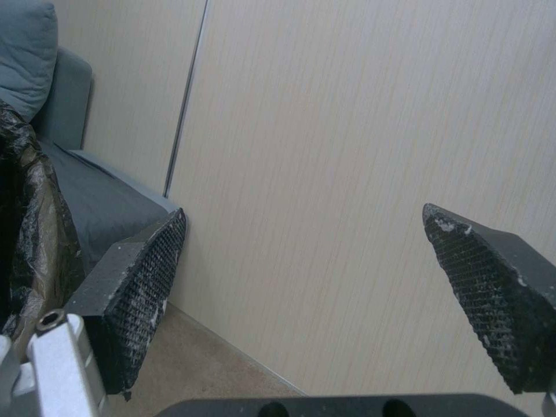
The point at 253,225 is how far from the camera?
961mm
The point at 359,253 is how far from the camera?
851mm
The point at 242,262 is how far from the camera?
982mm
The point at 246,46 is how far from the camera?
928mm
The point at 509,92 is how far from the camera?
717mm
